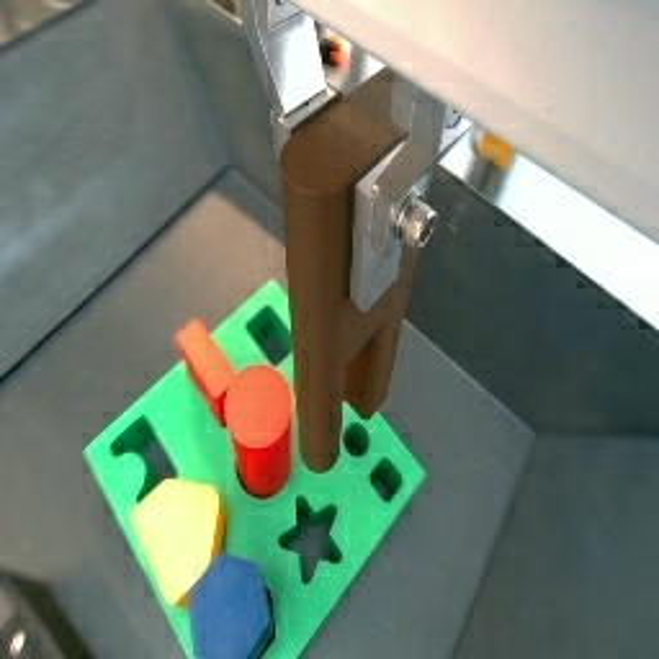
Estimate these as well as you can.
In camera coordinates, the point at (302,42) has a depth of 12 centimetres.
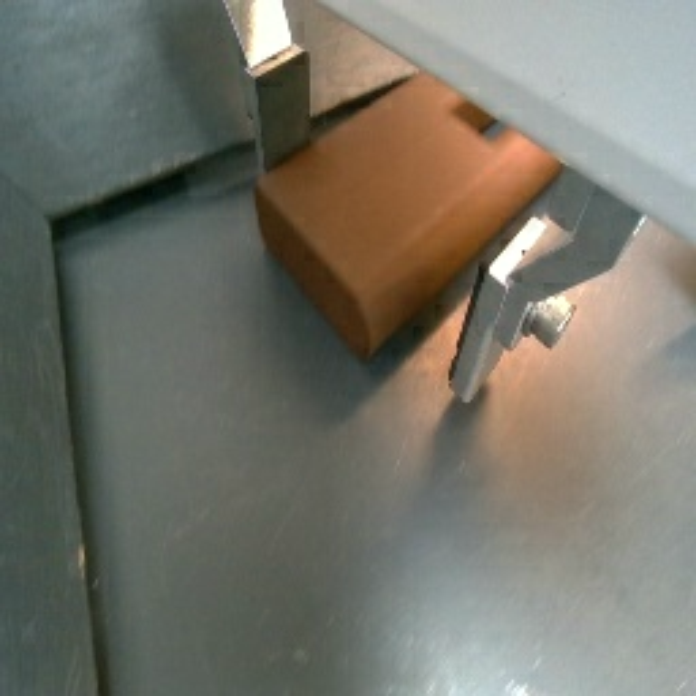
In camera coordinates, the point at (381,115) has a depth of 17 centimetres.
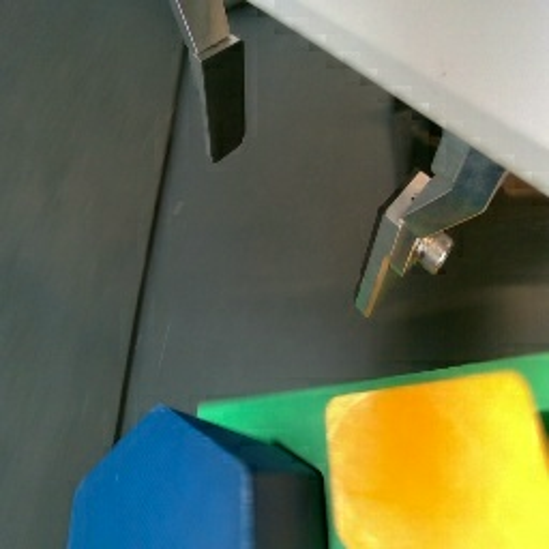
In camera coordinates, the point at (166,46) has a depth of 35 centimetres.
